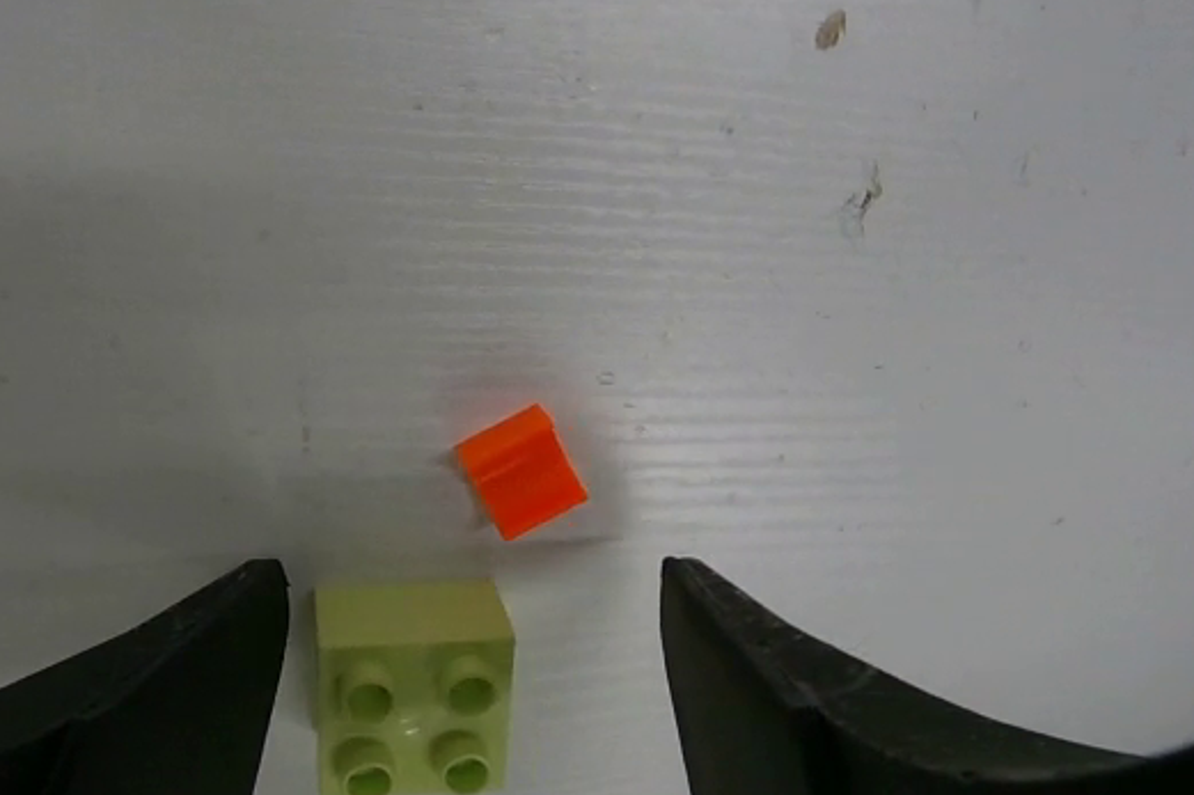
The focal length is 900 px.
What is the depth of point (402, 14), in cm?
12.2
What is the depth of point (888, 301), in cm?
15.5
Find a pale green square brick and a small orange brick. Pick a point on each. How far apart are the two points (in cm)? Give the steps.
Pale green square brick: at (415, 660), depth ≈ 14.1 cm
Small orange brick: at (519, 466), depth ≈ 14.7 cm
Offset in the image plane ≈ 3.5 cm
Depth offset = 14.7 − 14.1 = 0.6 cm
Total distance = √(offset in the image plane² + depth offset²) = √(3.5² + 0.6²) = 3.6 cm
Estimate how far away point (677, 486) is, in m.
0.160
